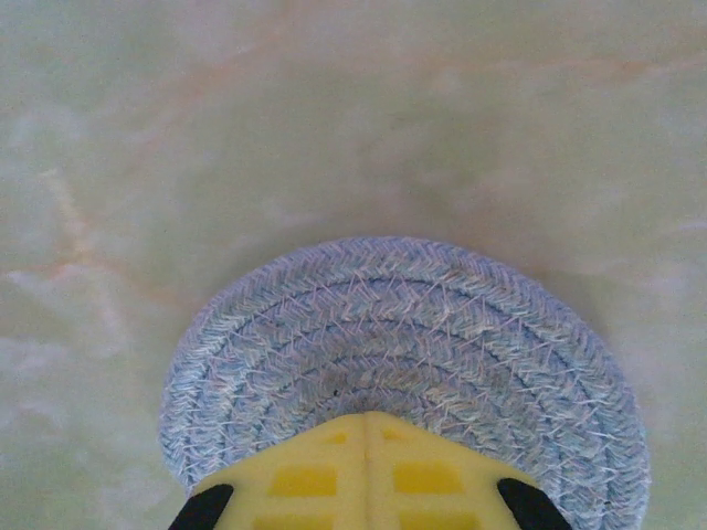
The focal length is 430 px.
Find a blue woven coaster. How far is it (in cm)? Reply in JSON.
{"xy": [423, 331], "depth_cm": 8.9}
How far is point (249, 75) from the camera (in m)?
0.086
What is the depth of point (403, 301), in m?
0.088
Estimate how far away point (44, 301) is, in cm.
10.5
